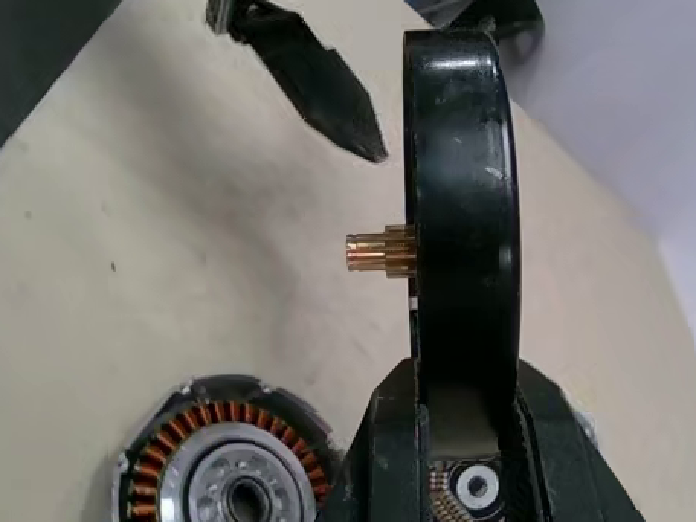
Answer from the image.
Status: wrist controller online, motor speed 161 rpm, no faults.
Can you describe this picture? A dark gripper holds a black round part with a copper-coloured toothed shaft above a pale surface, where a ring of copper coils lies at the lower left.
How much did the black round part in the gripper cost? The photo can't show what it cost, so I can't tell.
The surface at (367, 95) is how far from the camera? 0.242 m.
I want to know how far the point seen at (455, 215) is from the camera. Estimated at 0.081 m.
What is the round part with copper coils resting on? A pale, cream-coloured surface.
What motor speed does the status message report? The reported motor speed is 161 rpm.
